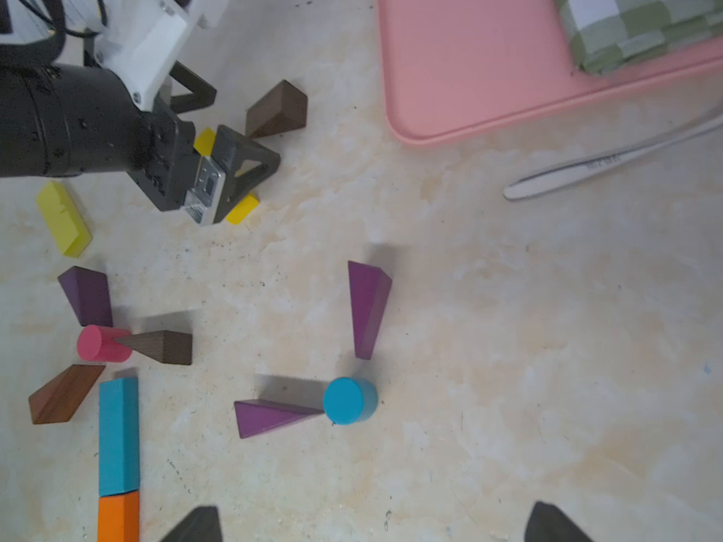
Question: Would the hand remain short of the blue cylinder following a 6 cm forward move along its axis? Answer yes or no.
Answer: Yes

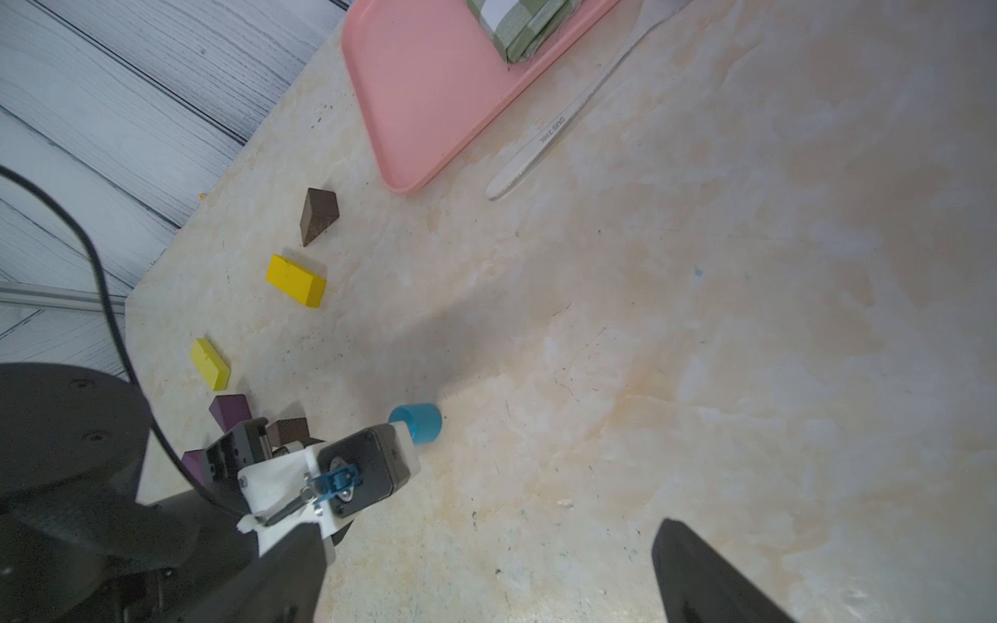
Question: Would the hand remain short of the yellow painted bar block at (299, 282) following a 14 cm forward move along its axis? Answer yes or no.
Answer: Yes

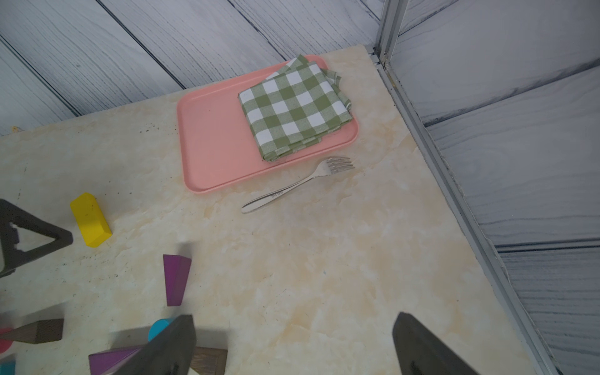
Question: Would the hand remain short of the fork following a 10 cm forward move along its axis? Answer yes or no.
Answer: Yes

